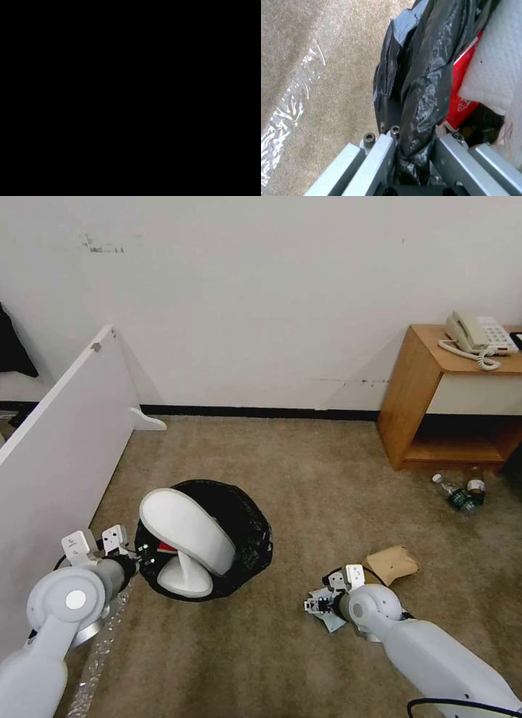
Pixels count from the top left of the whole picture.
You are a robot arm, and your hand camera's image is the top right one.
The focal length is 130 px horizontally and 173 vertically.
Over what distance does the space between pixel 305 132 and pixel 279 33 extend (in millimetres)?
190

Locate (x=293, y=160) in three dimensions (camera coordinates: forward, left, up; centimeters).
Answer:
(30.5, 22.6, -11.0)

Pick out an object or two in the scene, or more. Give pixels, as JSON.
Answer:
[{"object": "red packet", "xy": [454, 104]}]

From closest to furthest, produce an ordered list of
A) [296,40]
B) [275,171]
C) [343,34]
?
[275,171] < [296,40] < [343,34]

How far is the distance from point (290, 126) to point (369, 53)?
24.8 cm

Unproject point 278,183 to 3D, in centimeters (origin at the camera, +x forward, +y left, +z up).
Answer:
(29.0, 24.9, -14.1)

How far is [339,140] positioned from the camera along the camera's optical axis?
343mm

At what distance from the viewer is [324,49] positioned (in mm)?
355

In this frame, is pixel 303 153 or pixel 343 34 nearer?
pixel 303 153

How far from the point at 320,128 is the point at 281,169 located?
102mm

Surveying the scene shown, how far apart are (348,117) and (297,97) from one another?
0.12m

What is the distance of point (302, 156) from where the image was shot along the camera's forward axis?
312mm

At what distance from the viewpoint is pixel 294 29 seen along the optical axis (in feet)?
1.09

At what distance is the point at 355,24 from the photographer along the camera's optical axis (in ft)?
1.30

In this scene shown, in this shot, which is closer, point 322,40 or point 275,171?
point 275,171

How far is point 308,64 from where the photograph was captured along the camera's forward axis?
0.34 m

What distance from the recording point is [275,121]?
0.987ft

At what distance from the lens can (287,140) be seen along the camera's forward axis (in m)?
0.31
